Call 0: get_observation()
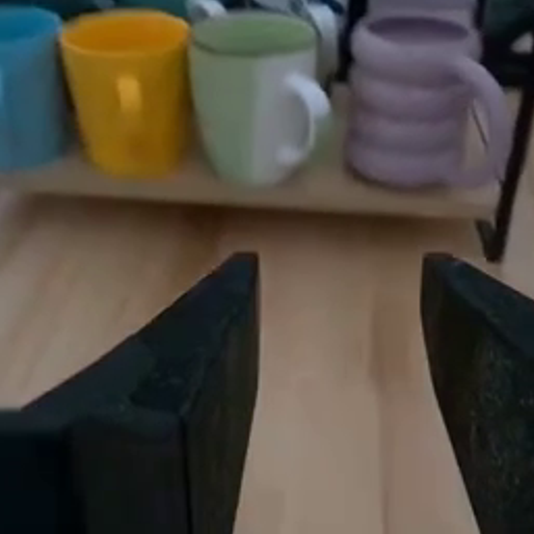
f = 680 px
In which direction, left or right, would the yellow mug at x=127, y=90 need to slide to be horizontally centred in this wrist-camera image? right
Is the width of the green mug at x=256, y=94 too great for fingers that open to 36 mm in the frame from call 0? yes
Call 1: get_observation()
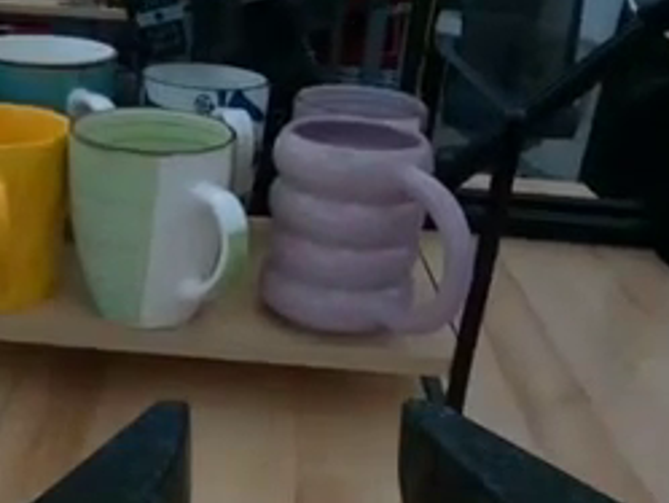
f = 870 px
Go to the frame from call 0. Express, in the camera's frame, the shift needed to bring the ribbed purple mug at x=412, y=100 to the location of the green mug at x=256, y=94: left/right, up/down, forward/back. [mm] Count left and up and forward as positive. [99, 2, -16]
